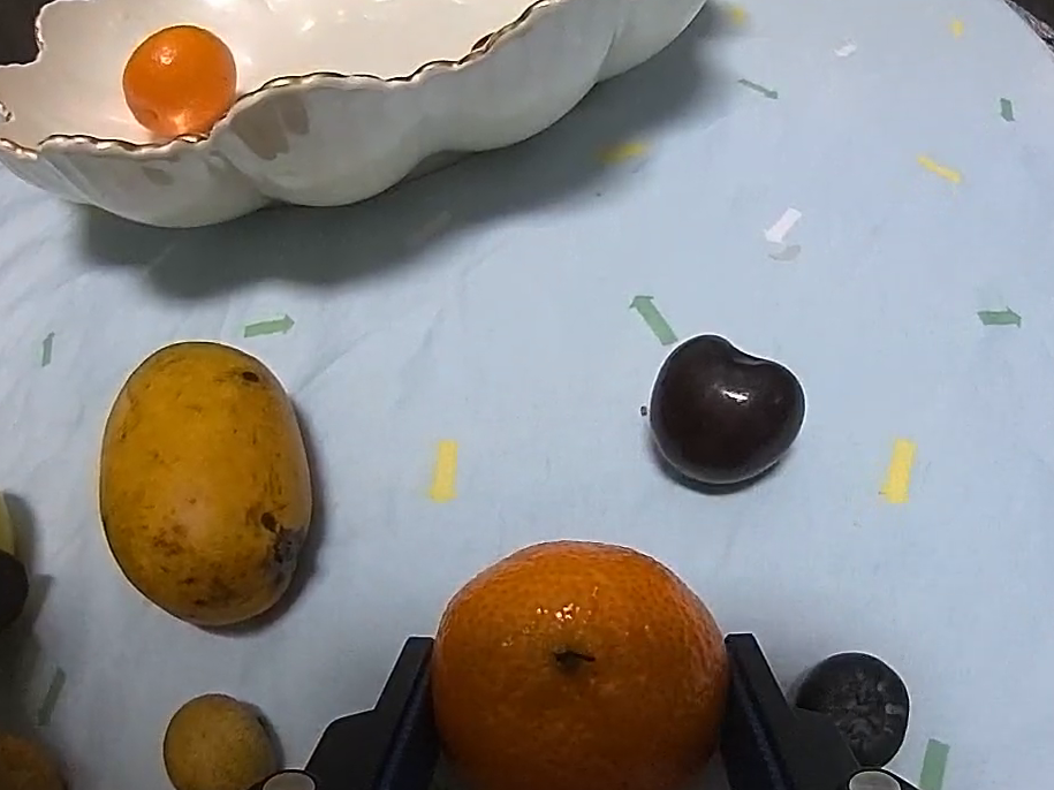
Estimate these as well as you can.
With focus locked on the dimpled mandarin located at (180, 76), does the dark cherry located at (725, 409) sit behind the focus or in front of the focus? in front of the focus
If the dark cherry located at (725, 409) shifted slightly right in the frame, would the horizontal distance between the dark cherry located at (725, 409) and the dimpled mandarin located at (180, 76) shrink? no
